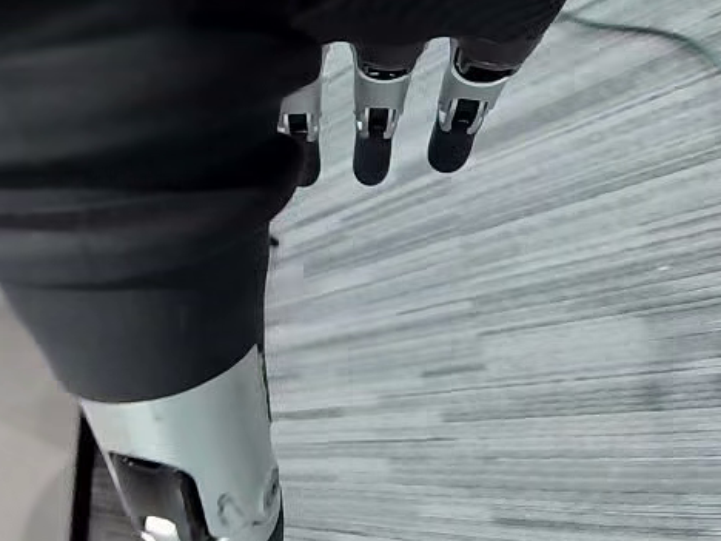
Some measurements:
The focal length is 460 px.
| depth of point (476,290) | 25.3 in |
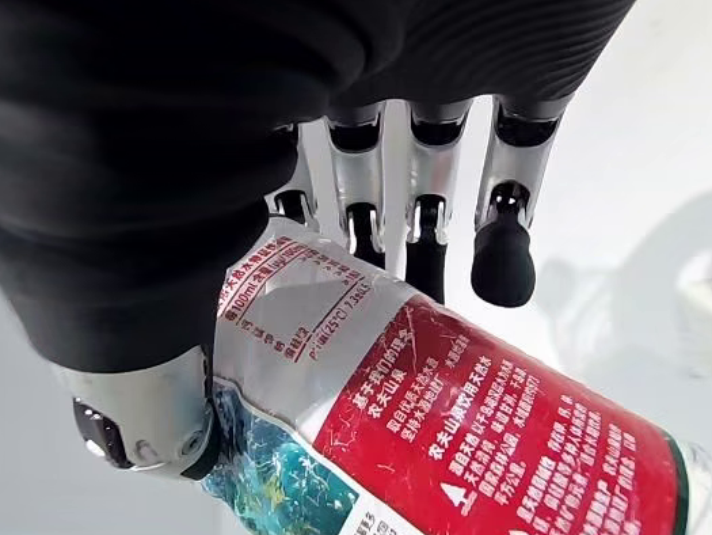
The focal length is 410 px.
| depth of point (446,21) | 2.6 in |
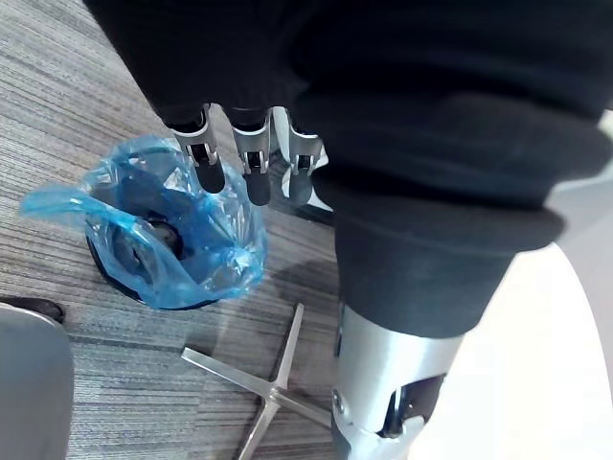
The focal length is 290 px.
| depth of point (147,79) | 2.7 in |
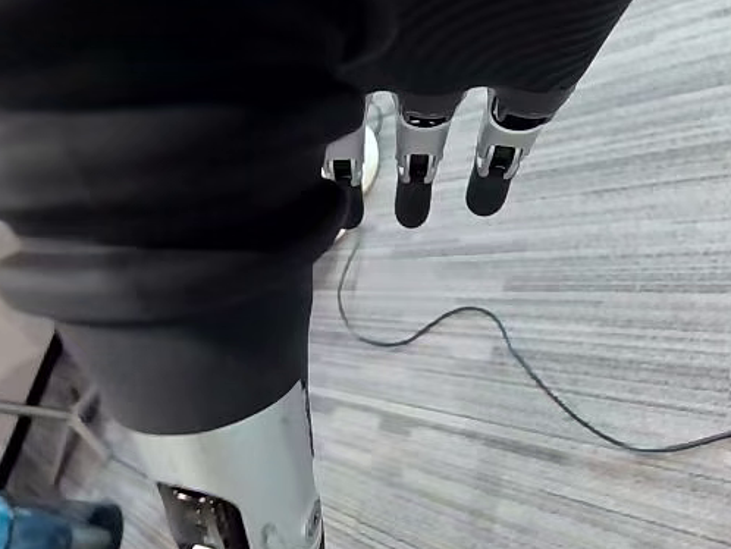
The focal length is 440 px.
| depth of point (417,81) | 3.4 in |
